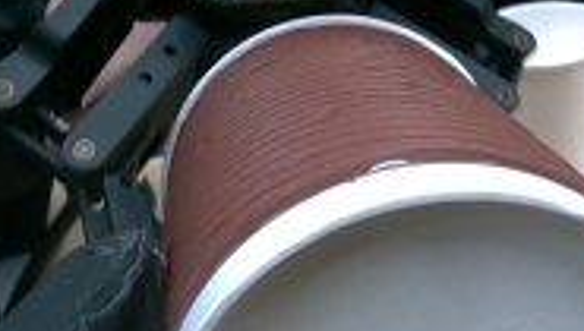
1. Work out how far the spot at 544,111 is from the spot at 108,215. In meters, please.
0.243 meters
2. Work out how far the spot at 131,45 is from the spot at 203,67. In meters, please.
0.028 meters
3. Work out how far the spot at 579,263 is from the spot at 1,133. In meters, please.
0.130 meters
